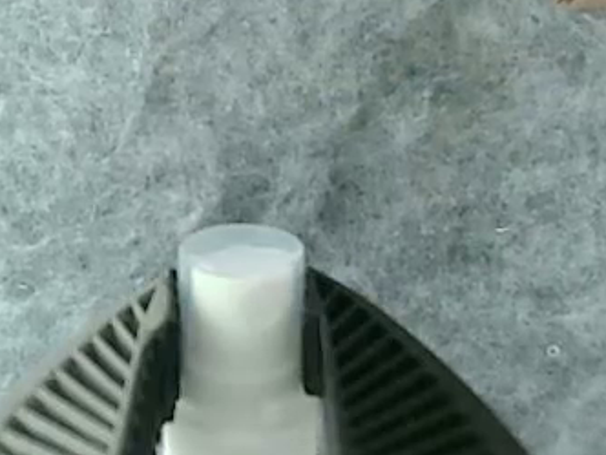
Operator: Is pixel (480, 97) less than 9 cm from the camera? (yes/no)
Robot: No.
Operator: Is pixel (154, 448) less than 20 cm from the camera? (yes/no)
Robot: Yes.
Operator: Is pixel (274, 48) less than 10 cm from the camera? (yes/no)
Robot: No.
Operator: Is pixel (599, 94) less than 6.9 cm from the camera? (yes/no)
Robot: No.
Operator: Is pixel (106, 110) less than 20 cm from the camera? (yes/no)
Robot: Yes.
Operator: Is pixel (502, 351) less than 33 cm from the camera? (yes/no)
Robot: Yes.
